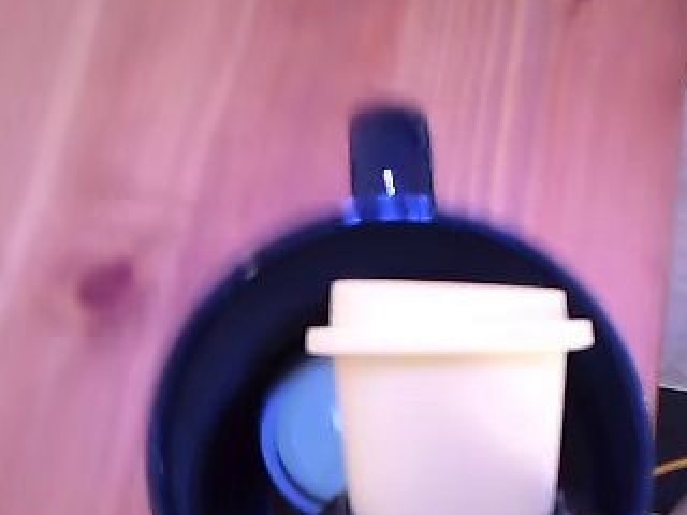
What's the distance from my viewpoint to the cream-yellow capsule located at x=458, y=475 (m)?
Roughly 0.113 m.
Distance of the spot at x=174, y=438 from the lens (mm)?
It's about 160 mm away.
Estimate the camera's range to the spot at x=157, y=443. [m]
Its depth is about 0.154 m.
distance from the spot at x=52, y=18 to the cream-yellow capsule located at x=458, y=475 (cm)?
~22.6 cm
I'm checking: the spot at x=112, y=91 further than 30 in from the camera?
Nope.
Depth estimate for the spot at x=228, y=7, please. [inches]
That's 11.6 in.
